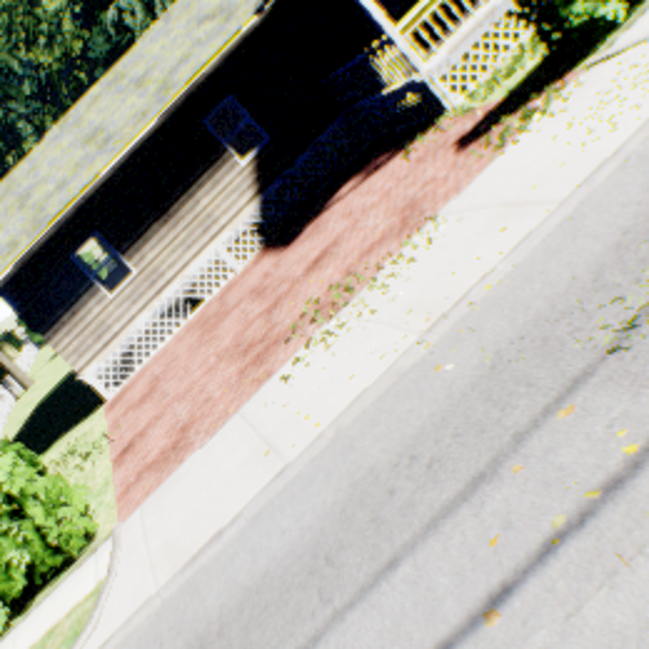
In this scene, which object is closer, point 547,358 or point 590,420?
point 590,420

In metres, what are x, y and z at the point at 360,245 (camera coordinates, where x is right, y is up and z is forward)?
(0.54, 1.36, 14.86)

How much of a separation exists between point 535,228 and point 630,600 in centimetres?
573

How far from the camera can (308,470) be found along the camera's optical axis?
345 inches

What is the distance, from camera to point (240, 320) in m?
17.2

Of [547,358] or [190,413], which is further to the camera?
[190,413]

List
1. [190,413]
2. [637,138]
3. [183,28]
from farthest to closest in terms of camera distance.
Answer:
[183,28] > [190,413] > [637,138]

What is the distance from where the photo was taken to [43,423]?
2793 cm

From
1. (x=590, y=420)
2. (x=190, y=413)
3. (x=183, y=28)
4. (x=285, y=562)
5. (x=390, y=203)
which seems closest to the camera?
(x=590, y=420)

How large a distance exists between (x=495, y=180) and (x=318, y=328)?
324 centimetres

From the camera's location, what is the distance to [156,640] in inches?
316

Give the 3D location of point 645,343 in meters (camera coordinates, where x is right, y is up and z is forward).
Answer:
(2.30, -0.17, 6.56)

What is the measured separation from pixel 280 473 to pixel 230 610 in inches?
81.3

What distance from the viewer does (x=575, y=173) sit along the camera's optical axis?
33.5 ft

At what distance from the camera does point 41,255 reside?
20.4 meters

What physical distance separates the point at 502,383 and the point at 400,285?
13.3 ft

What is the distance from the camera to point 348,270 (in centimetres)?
1414

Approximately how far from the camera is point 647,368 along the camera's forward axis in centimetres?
629

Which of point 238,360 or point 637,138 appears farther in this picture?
point 238,360

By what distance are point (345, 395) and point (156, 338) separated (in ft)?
49.9

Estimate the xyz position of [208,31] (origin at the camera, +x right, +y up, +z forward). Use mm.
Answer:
(-3192, 7700, 21616)

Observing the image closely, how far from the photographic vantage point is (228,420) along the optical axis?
12265mm

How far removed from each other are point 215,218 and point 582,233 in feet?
46.5
